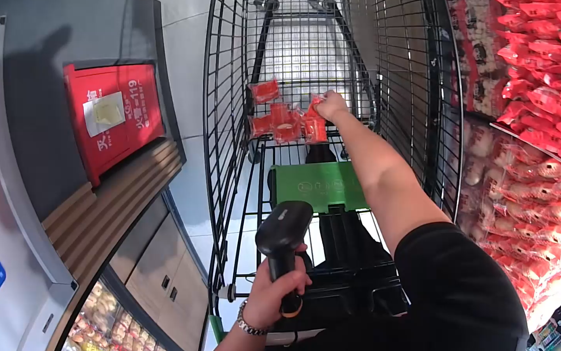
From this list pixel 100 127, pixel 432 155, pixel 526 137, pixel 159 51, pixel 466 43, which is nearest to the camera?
pixel 526 137

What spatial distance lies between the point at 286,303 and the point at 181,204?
1.107 meters

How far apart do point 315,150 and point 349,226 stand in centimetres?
64.8

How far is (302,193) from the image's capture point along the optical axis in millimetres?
539

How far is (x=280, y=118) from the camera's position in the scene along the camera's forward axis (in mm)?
673

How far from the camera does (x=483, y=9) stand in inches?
8.44

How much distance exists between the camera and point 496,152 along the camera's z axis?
0.288 meters

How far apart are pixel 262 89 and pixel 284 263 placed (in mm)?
498

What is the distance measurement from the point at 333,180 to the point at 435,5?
18.25 inches

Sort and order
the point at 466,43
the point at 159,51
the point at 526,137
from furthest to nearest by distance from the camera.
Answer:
the point at 159,51, the point at 466,43, the point at 526,137

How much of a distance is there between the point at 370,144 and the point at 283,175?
23.4 centimetres

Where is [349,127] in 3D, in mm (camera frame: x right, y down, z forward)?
(144, -101, 481)

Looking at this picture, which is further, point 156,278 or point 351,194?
point 156,278

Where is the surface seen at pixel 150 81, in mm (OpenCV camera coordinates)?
(-561, -388, 856)

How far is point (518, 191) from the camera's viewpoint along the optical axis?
0.778 ft

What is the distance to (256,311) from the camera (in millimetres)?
289

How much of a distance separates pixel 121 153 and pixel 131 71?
0.314m

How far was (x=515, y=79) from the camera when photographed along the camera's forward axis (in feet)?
0.631

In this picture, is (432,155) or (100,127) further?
(100,127)

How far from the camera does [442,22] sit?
323 millimetres

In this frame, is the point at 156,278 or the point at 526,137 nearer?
the point at 526,137

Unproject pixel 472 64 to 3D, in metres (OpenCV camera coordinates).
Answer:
(0.348, -0.206, 0.301)

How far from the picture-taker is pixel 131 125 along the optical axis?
2.482ft
